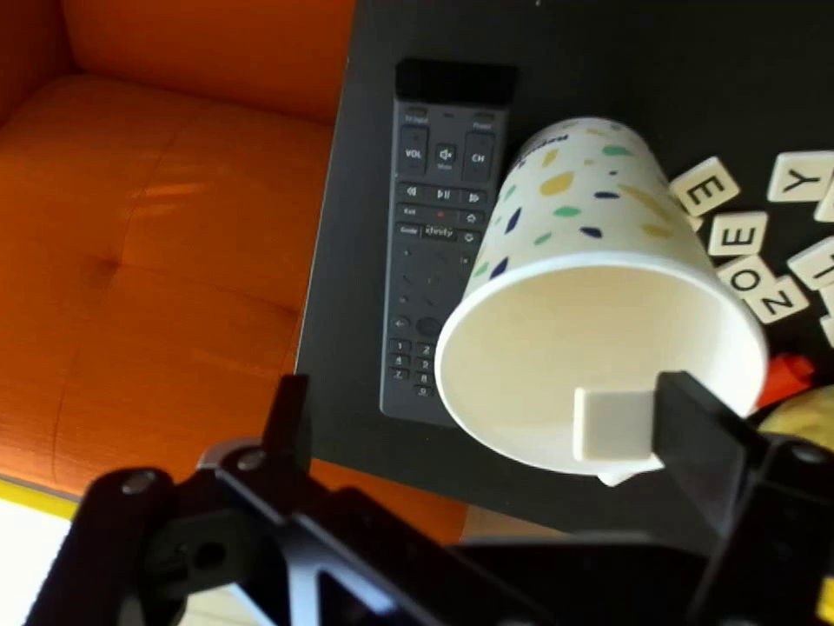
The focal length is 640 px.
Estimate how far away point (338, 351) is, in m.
0.360
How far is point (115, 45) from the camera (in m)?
0.746
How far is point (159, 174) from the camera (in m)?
0.683
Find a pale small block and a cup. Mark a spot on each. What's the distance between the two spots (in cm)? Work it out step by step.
Pale small block: pixel (803, 170), depth ≈ 23.8 cm
Cup: pixel (599, 307), depth ≈ 24.2 cm
Offset across the image ≈ 9.1 cm
Depth offset = 24.2 − 23.8 = 0.4 cm
Distance = √(offset across the image² + depth offset²) = √(9.1² + 0.4²) = 9.1 cm
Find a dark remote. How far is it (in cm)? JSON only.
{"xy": [448, 136], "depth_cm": 24.2}
